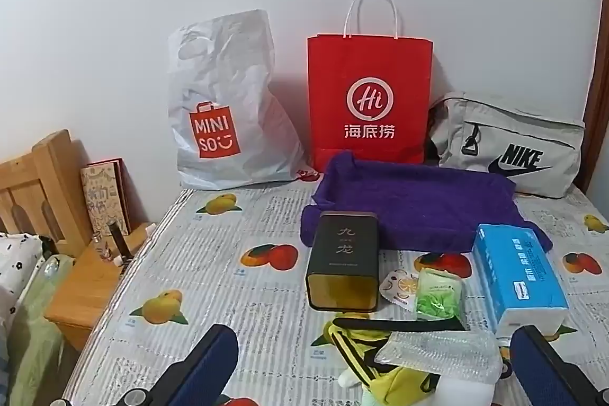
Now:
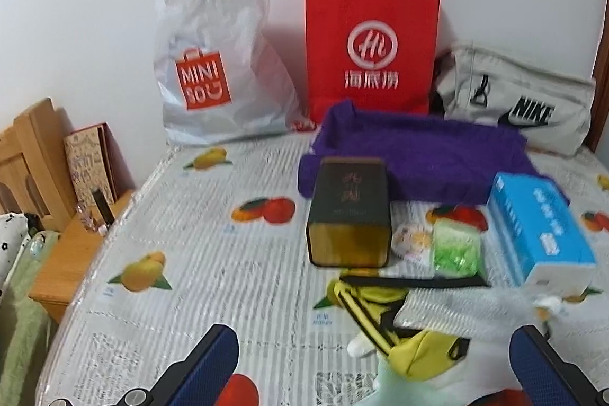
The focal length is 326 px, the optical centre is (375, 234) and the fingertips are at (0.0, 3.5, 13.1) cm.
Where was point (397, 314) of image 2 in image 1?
[378, 353]
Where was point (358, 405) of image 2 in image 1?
out of view
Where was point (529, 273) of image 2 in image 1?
[501, 317]
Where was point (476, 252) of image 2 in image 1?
[456, 298]
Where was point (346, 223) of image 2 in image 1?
[339, 274]
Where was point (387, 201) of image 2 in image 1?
[376, 253]
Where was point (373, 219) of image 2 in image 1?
[362, 270]
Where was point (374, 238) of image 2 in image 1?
[365, 286]
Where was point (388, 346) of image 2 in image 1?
[369, 379]
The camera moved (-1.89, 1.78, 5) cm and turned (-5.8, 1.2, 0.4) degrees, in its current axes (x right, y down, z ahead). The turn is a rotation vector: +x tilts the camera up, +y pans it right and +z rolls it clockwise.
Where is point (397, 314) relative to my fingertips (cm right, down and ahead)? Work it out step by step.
In image 1: (378, 353)
Lens distortion: small
With the camera's turn undone = (378, 353) rotated by (5.8, -1.2, -0.4) degrees = (372, 317)
Parallax in x = 372 - 397 = -25 px
Pixels from centre = 372 - 375 = -3 px
Depth = (focal length × move right - pixels from centre × move ahead) / parallax = (326 × (-1.89) - (-3) × 5) / (-25) = (-616.14 - (-15)) / (-25) = -601.14 / (-25) = 24.0 cm
Right of the camera = (x - centre x) × depth / focal length = (397 - 375) × 24.0 / 326 = 1.6 cm
Down from the camera = (y - centre y) × depth / focal length = (314 - 234) × 24.0 / 326 = 5.9 cm
From the fingertips = (right, down, depth) - fingertips = (1.6, 5.9, 24.0) - (0.0, 3.5, 13.1) = (1.6, 2.4, 10.9) cm
Between the fingers? no
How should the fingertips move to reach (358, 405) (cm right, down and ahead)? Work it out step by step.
In image 1: out of view, so can't triangulate
Estimated depth ≈ 22.1 cm
Right of the camera ≈ -1.2 cm
Down from the camera ≈ 12.8 cm
From the fingertips = (right, down, depth) - fingertips = (-1.2, 12.8, 22.1) - (0.0, 3.5, 13.1) = (-1.2, 9.3, 9.0) cm
Between the fingers? no
